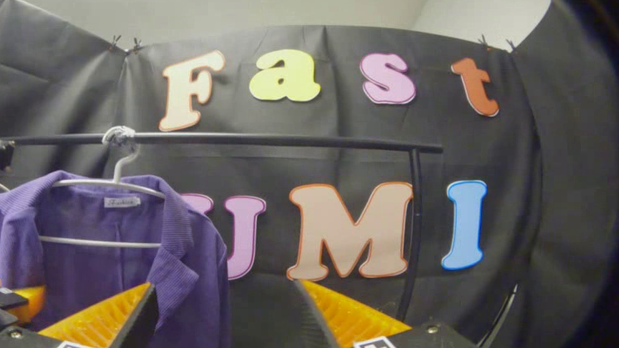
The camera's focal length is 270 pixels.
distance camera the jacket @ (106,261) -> That's 23cm.
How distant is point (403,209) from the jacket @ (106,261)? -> Looks like 69cm.
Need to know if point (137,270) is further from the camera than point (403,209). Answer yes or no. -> no
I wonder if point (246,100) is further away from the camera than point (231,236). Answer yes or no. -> yes
